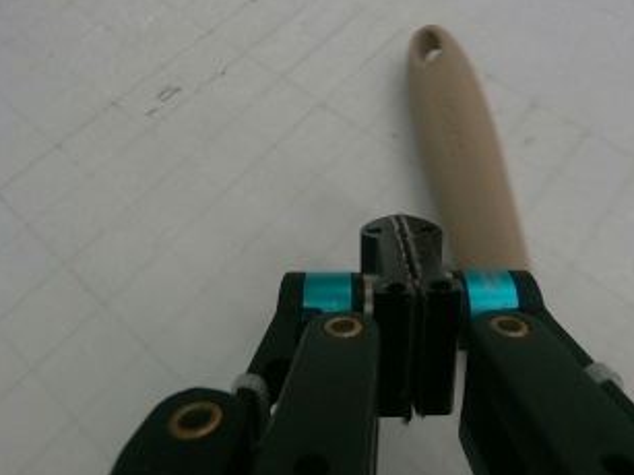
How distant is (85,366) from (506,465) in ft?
0.364

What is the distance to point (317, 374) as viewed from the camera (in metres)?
0.057

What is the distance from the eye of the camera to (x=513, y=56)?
0.162 meters

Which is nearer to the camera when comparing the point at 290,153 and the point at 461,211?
the point at 461,211

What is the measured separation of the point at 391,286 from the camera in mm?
73

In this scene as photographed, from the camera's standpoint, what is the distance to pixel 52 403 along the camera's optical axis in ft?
0.401

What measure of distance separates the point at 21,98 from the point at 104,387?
0.115m

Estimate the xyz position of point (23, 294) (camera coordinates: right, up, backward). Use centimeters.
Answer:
(-8.5, -1.7, -13.7)

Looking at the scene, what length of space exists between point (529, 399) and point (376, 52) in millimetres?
147

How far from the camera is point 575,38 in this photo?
16.3 centimetres

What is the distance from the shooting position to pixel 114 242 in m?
0.142

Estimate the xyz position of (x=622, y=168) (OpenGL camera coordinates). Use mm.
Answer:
(99, 22, -138)

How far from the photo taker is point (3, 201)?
0.152 m

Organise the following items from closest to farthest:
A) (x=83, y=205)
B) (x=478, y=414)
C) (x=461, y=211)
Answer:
1. (x=478, y=414)
2. (x=461, y=211)
3. (x=83, y=205)

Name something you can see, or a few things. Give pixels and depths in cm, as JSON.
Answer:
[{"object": "beige handle", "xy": [461, 147], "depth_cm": 13.8}]

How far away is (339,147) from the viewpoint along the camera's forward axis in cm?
15.0

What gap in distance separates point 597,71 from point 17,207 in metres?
0.204

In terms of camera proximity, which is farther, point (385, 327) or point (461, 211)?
point (461, 211)
